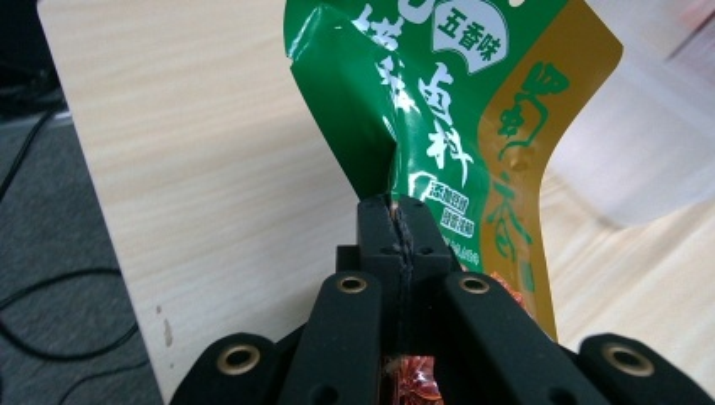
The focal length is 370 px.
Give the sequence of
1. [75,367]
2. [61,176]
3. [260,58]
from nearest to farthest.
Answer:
[260,58] → [75,367] → [61,176]

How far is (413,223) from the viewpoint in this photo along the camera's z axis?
0.304ft

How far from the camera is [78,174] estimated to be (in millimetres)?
987

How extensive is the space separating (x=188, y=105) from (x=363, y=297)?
23.8 cm

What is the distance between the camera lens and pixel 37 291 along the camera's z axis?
821mm

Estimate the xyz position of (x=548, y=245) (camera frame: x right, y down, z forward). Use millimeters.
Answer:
(125, 28, 239)

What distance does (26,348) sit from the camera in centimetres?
76.4

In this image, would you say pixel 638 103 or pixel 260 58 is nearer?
pixel 638 103

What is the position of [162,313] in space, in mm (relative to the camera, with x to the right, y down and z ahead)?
(-95, 54, 178)

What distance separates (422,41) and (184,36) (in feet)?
0.796

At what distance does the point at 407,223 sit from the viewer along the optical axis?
9.3cm

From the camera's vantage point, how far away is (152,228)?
20.0 centimetres

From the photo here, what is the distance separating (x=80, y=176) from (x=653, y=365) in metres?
1.228

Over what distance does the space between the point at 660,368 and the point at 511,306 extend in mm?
21

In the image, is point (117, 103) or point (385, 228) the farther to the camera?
point (117, 103)

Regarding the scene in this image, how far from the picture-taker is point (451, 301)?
0.068 meters

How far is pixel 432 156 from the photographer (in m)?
0.139

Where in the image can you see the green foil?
(439, 102)
